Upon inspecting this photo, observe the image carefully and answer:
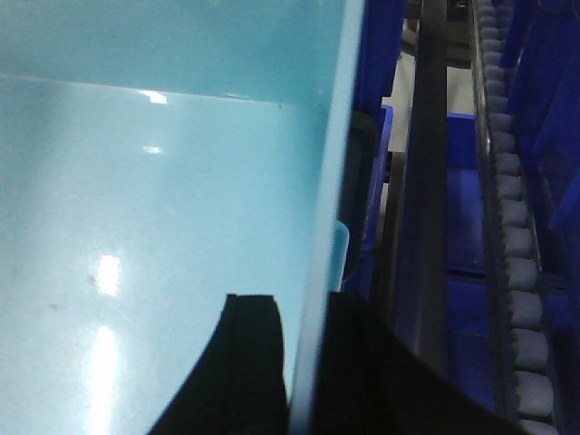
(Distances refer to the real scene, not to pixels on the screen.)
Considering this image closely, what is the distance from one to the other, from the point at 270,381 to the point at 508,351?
331mm

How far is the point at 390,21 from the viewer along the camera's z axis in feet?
1.289

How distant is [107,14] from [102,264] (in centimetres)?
11.5

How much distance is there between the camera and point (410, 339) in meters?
0.327

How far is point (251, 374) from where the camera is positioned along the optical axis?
0.260 feet

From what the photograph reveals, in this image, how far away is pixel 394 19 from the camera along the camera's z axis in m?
0.389

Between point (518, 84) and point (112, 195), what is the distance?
472 millimetres

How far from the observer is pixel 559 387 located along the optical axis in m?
0.326

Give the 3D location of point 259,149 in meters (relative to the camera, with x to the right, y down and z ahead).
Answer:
(-0.015, -0.026, 0.219)

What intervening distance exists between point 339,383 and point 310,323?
0.016 metres

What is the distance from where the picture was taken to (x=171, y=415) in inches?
2.69

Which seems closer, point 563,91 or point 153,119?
point 153,119

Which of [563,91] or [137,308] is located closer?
[137,308]

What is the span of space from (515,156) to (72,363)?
464mm

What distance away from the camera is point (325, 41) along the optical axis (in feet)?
0.677

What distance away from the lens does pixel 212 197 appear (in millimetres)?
207

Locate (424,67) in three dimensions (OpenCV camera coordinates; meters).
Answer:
(0.153, -0.156, 0.515)

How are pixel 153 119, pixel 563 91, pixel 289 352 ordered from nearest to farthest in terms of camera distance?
pixel 289 352
pixel 153 119
pixel 563 91

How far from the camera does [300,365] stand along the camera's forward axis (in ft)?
0.273

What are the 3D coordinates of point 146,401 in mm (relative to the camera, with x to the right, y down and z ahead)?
(-61, 84, 191)

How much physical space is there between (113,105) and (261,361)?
178mm

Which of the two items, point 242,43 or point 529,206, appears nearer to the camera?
point 242,43

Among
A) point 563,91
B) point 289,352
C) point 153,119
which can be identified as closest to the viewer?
point 289,352
